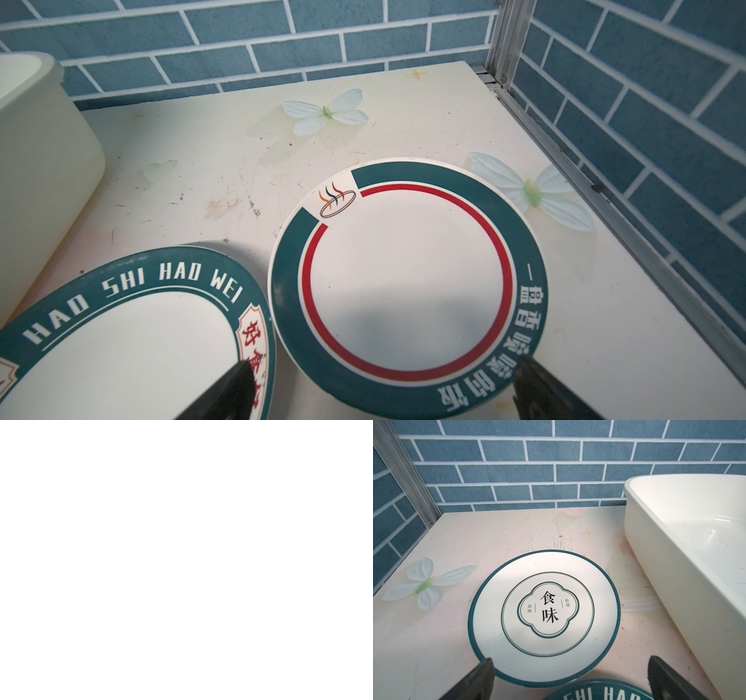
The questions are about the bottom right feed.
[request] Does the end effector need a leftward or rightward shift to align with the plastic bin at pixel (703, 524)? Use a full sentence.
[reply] Aligning the TCP with the plastic bin at pixel (703, 524) requires a shift to the right.
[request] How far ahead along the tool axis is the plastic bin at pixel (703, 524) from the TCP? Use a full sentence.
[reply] Depth-wise, along the approach, the plastic bin at pixel (703, 524) lies in front of the fingers by 28.5 centimeters.
